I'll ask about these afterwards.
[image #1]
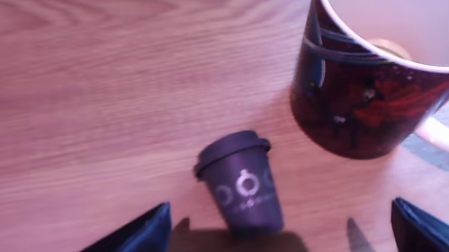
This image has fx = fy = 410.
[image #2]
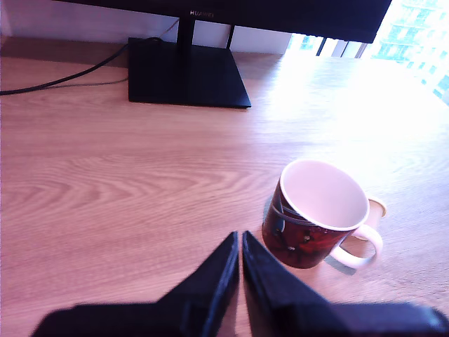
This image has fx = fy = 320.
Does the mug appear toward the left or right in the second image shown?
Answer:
right
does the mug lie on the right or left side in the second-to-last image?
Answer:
right
